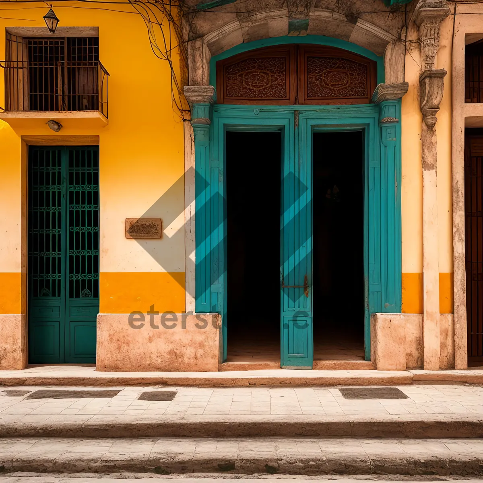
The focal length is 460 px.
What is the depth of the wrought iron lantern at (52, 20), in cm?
619.9
